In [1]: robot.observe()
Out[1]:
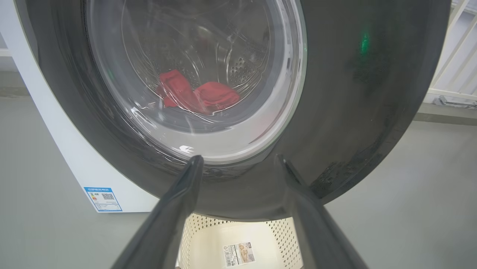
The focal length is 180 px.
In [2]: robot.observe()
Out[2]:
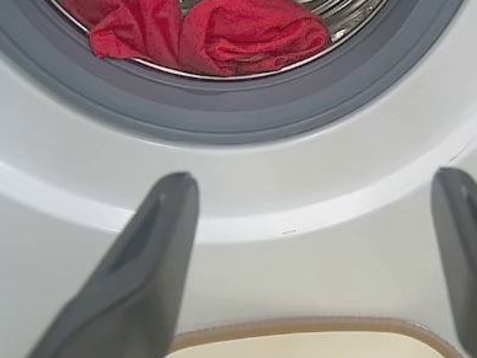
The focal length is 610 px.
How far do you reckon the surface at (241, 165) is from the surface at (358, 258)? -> 128 mm.
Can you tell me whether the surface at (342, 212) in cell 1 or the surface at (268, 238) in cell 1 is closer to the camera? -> The surface at (268, 238) in cell 1.
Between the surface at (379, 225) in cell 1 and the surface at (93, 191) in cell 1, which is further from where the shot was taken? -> The surface at (379, 225) in cell 1.
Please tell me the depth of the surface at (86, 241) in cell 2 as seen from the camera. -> 476 mm.
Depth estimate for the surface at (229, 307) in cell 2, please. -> 530 mm.
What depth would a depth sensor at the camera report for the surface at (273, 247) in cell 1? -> 502 mm.
